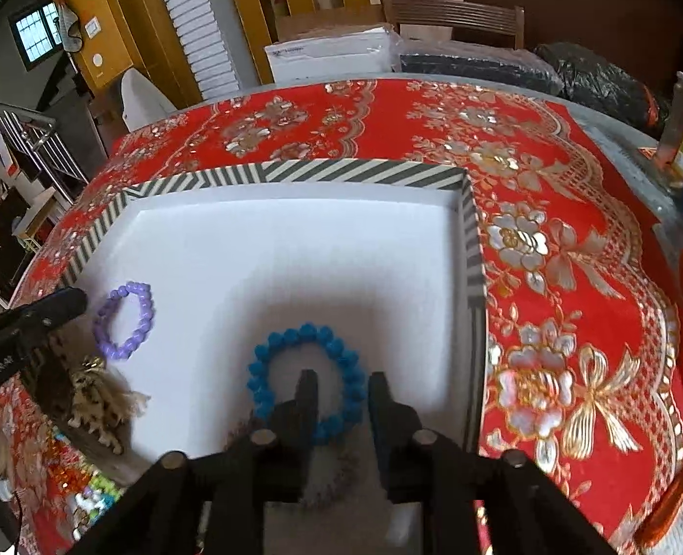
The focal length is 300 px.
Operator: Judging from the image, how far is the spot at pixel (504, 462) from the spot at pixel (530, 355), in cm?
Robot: 9.7
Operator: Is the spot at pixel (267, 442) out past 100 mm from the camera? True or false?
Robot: False.
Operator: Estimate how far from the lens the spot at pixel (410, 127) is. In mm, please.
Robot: 289
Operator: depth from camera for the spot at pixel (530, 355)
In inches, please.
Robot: 5.3
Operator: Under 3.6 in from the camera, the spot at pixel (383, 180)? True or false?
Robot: False.
